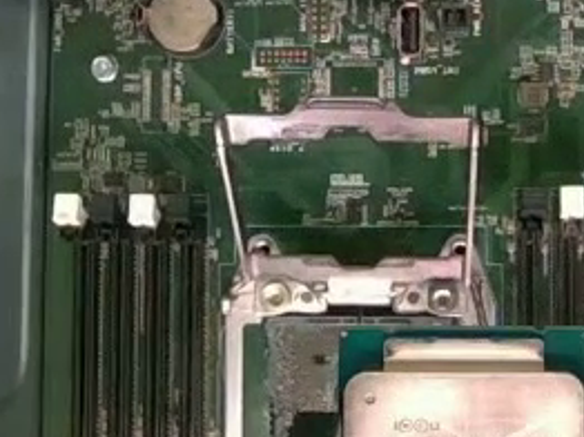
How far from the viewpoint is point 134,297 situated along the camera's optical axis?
263mm

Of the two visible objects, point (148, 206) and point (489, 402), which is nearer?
point (489, 402)

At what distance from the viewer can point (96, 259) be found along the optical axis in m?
0.26

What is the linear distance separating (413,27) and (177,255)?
92 millimetres

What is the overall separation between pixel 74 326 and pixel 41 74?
72 millimetres

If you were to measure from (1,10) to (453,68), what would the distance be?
123 millimetres

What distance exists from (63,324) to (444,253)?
10.9 cm

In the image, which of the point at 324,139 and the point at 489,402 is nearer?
the point at 489,402

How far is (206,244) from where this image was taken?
0.850 ft

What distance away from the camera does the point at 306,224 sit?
0.26 metres

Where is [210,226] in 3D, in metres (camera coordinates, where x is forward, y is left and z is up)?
(0.259, 0.022, -0.002)

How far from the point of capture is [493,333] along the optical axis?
6.54 inches

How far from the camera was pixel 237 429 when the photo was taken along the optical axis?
0.26 meters

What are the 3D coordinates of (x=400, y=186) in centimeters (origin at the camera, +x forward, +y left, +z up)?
(25.0, -3.1, 0.9)

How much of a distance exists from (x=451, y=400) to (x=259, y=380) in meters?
0.11

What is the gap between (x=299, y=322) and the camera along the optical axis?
253 millimetres

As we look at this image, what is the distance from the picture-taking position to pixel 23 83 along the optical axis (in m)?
0.25

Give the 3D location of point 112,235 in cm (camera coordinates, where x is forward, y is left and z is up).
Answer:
(25.4, 4.8, -0.4)

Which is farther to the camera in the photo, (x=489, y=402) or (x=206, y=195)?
(x=206, y=195)

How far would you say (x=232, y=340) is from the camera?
25.8 cm

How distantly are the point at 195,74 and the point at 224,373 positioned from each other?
0.09 metres
